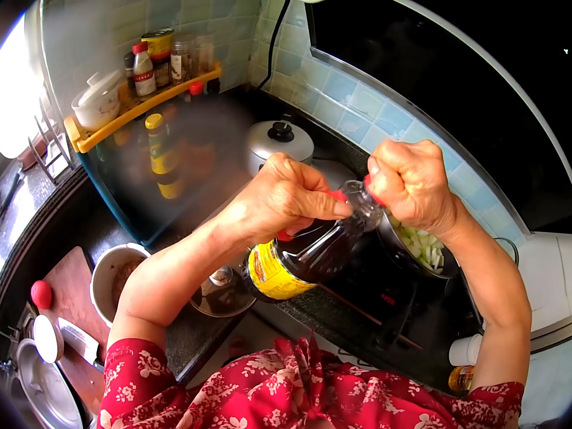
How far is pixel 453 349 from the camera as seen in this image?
479mm

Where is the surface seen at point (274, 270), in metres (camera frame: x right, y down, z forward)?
(-0.014, 0.066, 0.254)

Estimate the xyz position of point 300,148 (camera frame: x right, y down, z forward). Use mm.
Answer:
(40, -183, 591)

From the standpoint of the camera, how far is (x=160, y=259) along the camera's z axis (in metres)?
0.20

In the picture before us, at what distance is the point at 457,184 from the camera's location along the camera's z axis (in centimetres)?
55.0

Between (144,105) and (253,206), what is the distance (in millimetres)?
347

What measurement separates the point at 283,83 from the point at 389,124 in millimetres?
401

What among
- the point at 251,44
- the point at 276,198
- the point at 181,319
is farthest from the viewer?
the point at 251,44

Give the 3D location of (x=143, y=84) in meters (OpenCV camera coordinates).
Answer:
(-0.291, -0.264, 0.318)

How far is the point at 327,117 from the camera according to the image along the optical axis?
699 mm

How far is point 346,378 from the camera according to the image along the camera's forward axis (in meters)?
0.18

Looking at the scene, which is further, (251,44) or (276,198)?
(251,44)

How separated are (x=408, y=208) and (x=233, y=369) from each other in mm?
230

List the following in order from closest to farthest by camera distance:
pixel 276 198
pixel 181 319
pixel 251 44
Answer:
pixel 276 198
pixel 181 319
pixel 251 44

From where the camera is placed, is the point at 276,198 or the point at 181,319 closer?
the point at 276,198

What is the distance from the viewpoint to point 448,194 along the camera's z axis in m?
0.15

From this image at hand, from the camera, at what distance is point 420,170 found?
136 millimetres

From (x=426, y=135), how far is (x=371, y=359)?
25.58 inches

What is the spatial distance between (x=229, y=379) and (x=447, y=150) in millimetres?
735

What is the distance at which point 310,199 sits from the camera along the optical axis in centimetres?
17.6

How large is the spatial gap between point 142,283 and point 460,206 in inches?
13.46

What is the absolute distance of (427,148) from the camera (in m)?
0.14
